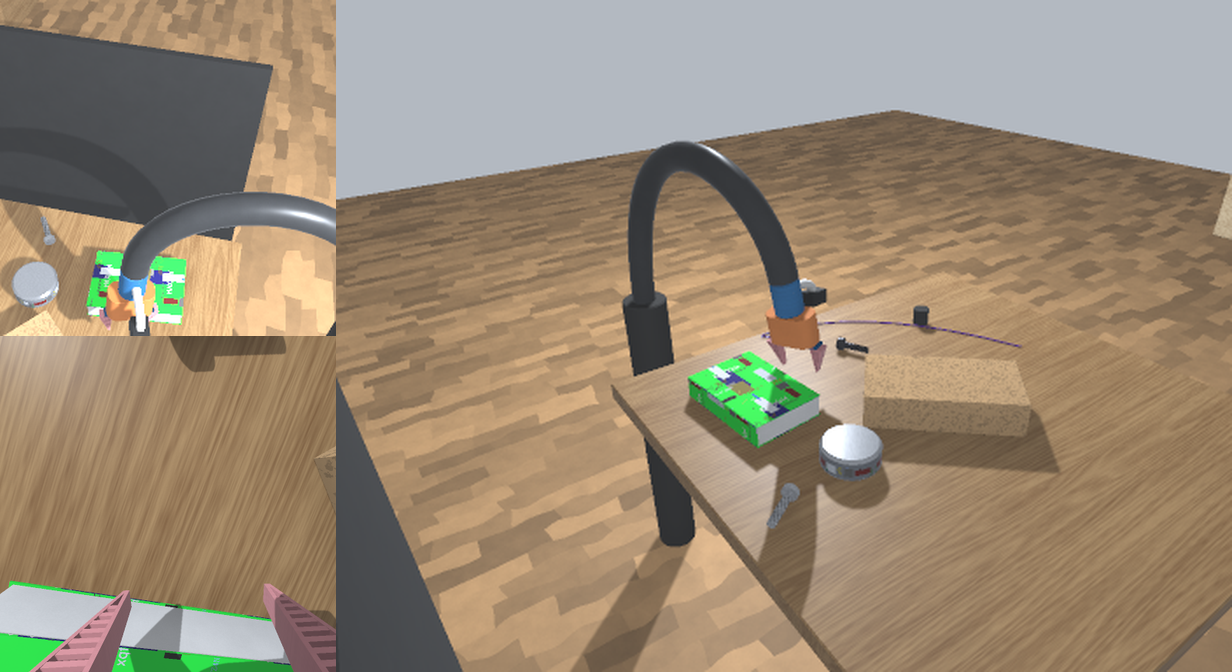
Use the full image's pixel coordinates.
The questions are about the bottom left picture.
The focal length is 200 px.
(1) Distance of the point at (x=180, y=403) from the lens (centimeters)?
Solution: That's 11.2 centimeters.
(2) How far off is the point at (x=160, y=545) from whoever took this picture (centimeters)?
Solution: Roughly 12.5 centimeters from the viewpoint.
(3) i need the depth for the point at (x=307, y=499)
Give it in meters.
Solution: Around 0.120 meters.
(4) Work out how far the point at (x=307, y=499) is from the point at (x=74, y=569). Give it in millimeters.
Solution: Looks like 153 millimeters.
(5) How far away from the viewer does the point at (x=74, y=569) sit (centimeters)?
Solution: Estimated at 12.7 centimeters.
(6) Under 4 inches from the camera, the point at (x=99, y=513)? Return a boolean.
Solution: False
